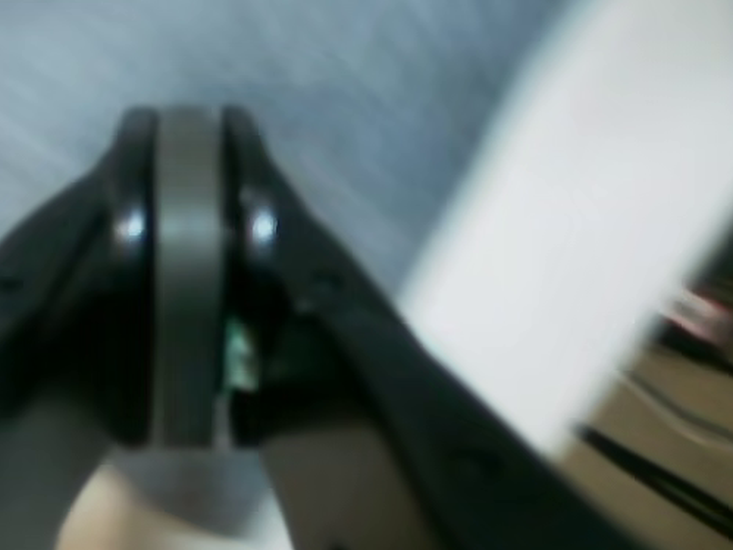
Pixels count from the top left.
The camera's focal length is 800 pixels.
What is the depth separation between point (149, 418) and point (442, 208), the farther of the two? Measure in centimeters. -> Close to 6.5 centimetres.
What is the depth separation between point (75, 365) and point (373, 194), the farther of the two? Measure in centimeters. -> Close to 7.9 centimetres.
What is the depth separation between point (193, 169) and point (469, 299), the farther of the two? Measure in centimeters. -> Close to 7.4 centimetres.
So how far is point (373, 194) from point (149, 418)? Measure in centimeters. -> I get 7.7 centimetres.
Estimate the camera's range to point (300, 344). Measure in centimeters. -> 8.5 centimetres, roughly.
